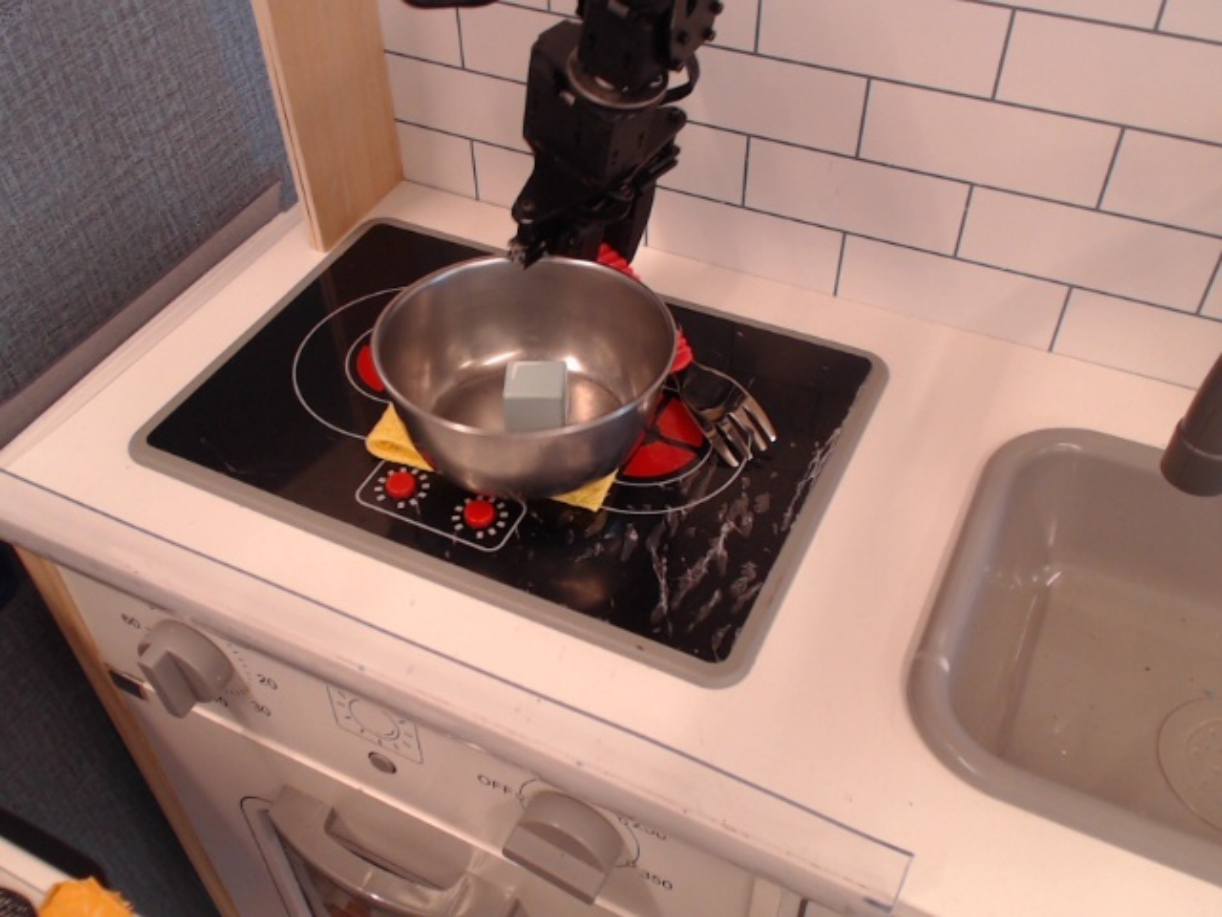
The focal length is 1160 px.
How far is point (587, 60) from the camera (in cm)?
44.3
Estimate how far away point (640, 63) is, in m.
0.43
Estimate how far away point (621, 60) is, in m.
0.43
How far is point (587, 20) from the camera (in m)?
0.43
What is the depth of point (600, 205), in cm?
50.4
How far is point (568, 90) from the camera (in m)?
0.46
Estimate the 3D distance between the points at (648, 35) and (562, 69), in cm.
4.5
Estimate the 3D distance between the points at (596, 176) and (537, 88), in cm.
4.2
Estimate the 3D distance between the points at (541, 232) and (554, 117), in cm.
4.6
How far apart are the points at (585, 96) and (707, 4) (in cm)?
5.6
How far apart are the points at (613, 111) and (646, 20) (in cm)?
3.9
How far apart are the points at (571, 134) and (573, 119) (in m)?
0.008
